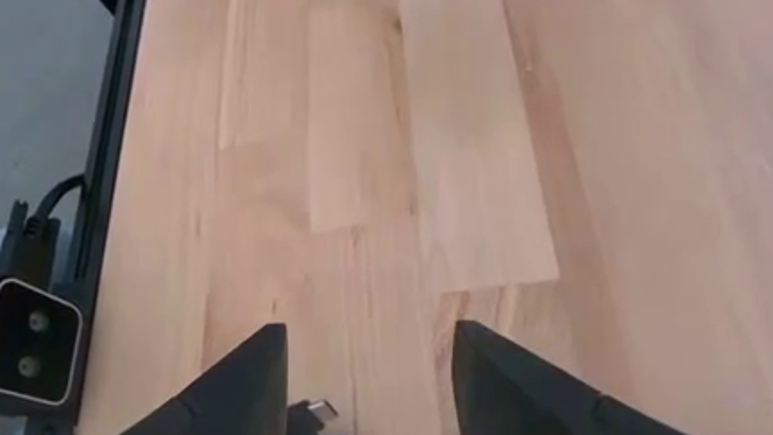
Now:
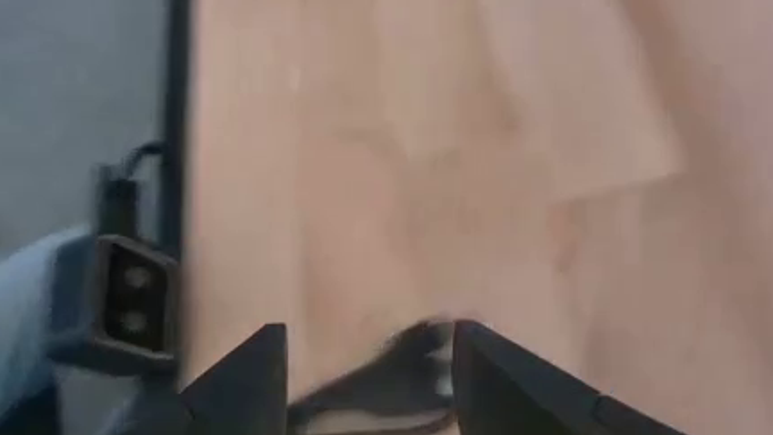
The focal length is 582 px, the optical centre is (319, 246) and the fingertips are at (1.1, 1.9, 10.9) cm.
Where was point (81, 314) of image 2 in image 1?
out of view
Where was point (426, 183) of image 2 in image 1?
[327, 256]
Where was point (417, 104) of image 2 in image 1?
[330, 177]
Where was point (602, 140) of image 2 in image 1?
[495, 238]
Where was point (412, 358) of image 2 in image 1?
[302, 433]
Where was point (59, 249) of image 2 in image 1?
out of view
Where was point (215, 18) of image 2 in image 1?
[157, 58]
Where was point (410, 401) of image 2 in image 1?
out of view
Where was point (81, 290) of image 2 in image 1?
out of view
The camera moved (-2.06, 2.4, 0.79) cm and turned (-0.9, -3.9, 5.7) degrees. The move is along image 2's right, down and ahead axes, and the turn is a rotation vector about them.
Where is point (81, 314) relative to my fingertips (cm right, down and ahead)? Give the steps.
In image 1: out of view, so can't triangulate
Estimated depth ~ 20.4 cm
Right of the camera = (x - centre x) * depth / focal length = (81 - 319) * 20.4 / 582 = -8.3 cm
Down from the camera = (y - centre y) * depth / focal length = (314 - 246) * 20.4 / 582 = 2.4 cm
Offset = (right, down, depth) - fingertips = (-8.3, 2.4, 20.4) - (1.1, 1.9, 10.9) = (-9.4, 0.5, 9.5) cm
Would the fingertips close on that exact spot? no
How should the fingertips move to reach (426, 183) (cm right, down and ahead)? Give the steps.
In image 1: (327, 256)
Lens distortion: small
Without the rotation = (327, 256) rotated by (0.9, 3.9, -5.7) degrees = (367, 244)
Parallax in y = 244 - 183 = 61 px
Pixels from centre = 244 - 246 = -2 px
Depth = (focal length * move down - pixels from centre * move ahead) / parallax = (582 * 2.4 - (-2) * 0.79) / 61 = (1396.8 - (-1.58)) / 61 = 1398.38 / 61 = 22.9 cm
Right of the camera = (x - centre x) * depth / focal length = (426 - 319) * 22.9 / 582 = 4.2 cm
Down from the camera = (y - centre y) * depth / focal length = (183 - 246) * 22.9 / 582 = -2.5 cm
Offset = (right, down, depth) - fingertips = (4.2, -2.5, 22.9) - (1.1, 1.9, 10.9) = (3.1, -4.4, 12.0) cm
Would the fingertips close on that exact spot? no
